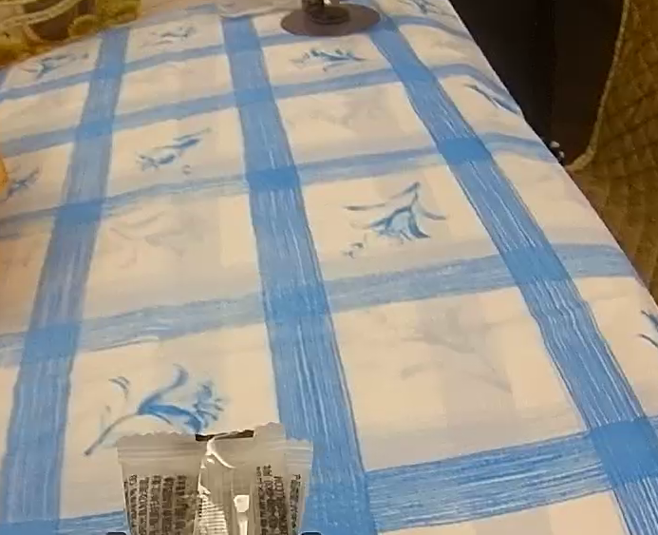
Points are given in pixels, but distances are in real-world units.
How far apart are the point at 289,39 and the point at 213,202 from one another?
0.821 ft

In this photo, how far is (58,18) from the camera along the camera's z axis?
63.3 cm

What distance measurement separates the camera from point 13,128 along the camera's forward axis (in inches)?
20.12

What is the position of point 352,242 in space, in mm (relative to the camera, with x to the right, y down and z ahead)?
(12, -13, 360)

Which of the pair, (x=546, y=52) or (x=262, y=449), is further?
(x=546, y=52)

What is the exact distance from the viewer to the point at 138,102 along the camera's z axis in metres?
0.516

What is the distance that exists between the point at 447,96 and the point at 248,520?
1.301ft

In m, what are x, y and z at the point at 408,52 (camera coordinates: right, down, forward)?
(0.066, -0.170, 0.545)

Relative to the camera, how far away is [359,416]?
0.275 meters

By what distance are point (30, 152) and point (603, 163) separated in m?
0.786

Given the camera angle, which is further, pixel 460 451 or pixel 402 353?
pixel 402 353

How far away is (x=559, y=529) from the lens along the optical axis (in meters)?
0.230

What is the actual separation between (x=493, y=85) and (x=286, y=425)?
340 millimetres

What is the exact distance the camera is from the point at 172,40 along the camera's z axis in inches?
24.26

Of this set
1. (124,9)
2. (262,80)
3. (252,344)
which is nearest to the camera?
(252,344)

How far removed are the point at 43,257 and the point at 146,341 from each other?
10.4cm

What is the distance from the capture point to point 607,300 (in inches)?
12.48

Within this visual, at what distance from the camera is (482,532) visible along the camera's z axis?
231 mm

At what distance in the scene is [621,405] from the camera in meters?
0.271

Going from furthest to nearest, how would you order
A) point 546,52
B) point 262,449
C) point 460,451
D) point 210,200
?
point 546,52 → point 210,200 → point 460,451 → point 262,449

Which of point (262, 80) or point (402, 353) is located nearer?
point (402, 353)

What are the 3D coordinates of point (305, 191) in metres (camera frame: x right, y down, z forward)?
(-0.013, -0.043, 0.400)

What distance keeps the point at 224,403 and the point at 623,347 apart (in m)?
0.175
